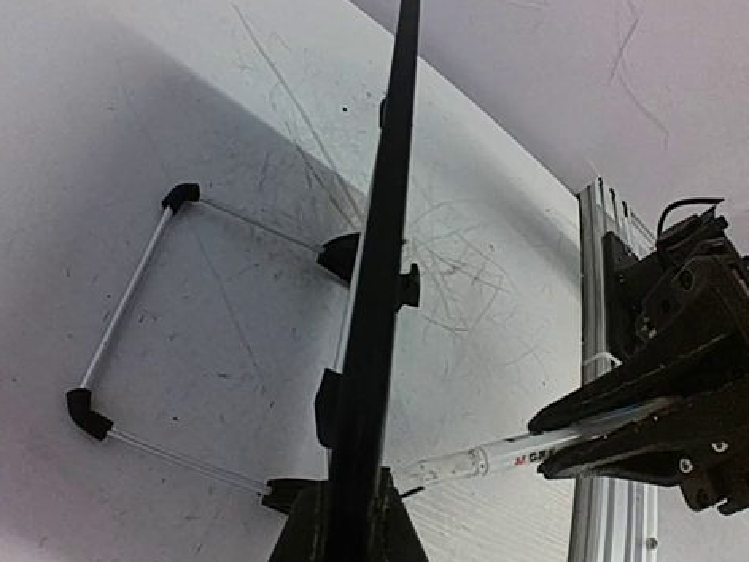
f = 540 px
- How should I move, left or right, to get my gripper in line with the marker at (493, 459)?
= right
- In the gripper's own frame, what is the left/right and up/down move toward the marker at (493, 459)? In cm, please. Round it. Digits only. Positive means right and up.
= (4, -4)
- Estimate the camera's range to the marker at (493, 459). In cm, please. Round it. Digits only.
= 15
